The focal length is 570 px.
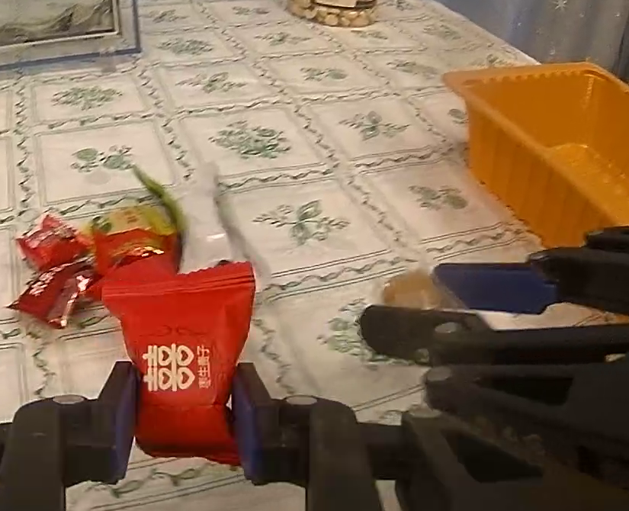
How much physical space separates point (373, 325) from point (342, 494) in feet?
0.411

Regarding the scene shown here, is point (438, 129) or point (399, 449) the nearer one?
point (399, 449)

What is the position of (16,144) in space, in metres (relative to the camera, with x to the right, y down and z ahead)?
(-0.194, -0.074, 0.334)

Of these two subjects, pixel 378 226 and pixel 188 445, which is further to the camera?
pixel 378 226

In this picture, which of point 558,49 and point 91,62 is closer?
point 91,62

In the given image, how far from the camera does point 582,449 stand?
0.103 m

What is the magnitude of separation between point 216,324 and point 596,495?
108 millimetres

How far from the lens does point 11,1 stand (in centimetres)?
38.2

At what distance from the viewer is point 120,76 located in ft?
1.392

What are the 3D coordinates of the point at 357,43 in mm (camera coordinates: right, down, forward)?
(50, -212, 551)

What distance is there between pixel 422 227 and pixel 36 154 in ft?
0.816

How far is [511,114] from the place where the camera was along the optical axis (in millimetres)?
406

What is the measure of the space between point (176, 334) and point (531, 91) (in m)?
0.363

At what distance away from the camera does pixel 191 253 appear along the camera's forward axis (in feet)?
0.854

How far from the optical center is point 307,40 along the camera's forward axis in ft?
1.748

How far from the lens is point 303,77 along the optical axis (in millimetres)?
466

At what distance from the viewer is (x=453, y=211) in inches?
14.18

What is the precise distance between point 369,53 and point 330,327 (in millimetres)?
349

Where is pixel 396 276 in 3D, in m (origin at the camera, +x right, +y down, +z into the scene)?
(0.045, 0.011, 0.307)

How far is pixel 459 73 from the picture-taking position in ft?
1.223

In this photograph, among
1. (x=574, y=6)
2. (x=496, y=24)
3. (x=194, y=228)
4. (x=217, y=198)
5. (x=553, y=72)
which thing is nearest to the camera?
(x=194, y=228)

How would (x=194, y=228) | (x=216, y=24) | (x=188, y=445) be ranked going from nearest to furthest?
(x=188, y=445), (x=194, y=228), (x=216, y=24)

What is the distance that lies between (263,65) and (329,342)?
0.298 metres
